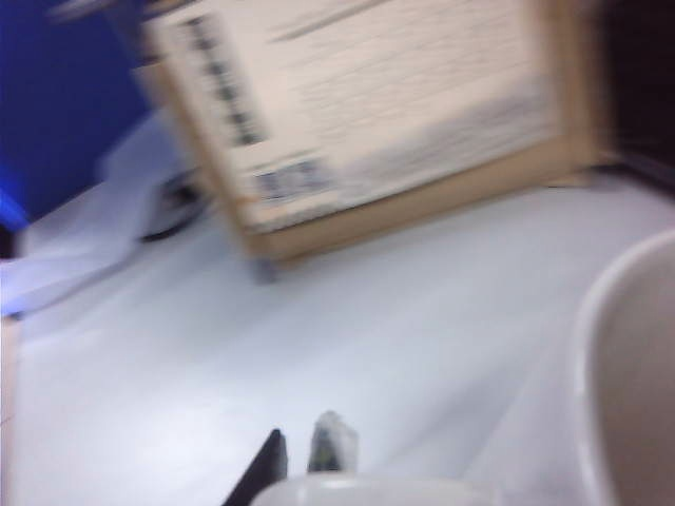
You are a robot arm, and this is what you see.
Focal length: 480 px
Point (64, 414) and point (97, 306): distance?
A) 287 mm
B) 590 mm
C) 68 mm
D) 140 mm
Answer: C) 68 mm
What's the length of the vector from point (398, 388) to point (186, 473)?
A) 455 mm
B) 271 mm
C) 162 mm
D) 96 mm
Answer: D) 96 mm
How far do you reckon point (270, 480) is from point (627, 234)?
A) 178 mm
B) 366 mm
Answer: A) 178 mm
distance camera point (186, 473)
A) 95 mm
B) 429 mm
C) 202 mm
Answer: C) 202 mm
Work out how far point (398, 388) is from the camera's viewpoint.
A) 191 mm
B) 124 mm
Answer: A) 191 mm
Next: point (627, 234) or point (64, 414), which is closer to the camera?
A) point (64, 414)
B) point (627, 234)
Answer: B) point (627, 234)
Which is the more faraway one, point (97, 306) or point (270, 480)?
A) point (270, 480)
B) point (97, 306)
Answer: B) point (97, 306)
